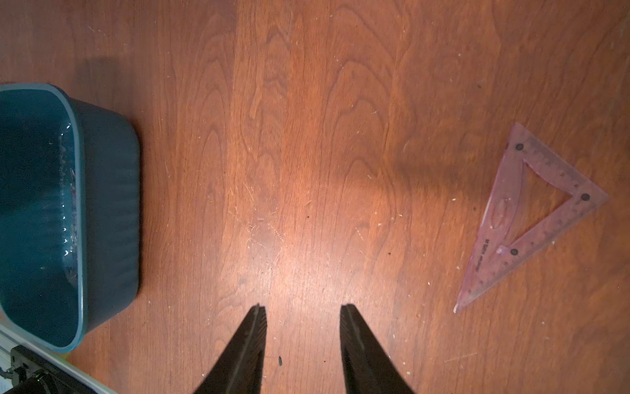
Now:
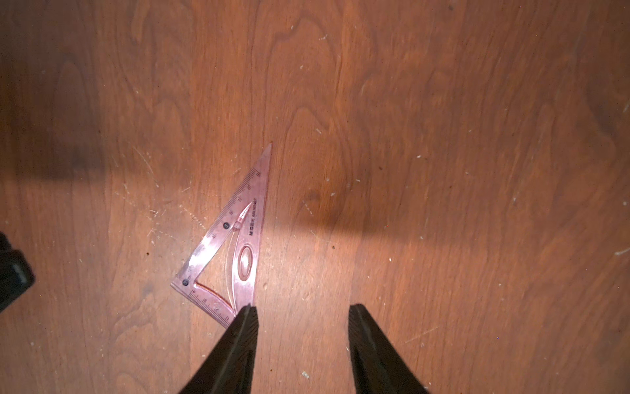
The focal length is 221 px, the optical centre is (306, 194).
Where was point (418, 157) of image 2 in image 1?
[454, 199]
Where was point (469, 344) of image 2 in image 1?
[510, 377]
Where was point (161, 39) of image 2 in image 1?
[267, 116]
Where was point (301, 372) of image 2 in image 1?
hidden
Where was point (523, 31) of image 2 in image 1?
[551, 100]
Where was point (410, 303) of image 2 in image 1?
[447, 326]
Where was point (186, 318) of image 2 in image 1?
[265, 306]
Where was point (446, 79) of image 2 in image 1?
[477, 139]
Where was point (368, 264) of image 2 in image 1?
[408, 284]
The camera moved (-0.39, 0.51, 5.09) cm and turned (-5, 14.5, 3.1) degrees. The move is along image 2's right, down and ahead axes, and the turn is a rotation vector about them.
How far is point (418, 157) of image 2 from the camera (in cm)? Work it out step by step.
In image 1: (454, 199)
Lens distortion: small
With the camera's turn undone = (454, 199) rotated by (5, -14.5, -3.1) degrees = (383, 174)
Shift in x = 383 - 418 = -35 px
Pixels from centre = 383 - 306 = 77 px
Depth = (focal length * move right - pixels from centre * move ahead) / shift = (221 * (-0.39) - 77 * 5.09) / (-35) = (-86.19 - 391.93) / (-35) = -478.12 / (-35) = 13.7 cm
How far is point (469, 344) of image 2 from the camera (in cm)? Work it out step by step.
In image 1: (510, 377)
Lens distortion: small, but non-square pixels can throw off triangulation
Depth ~ 15.2 cm
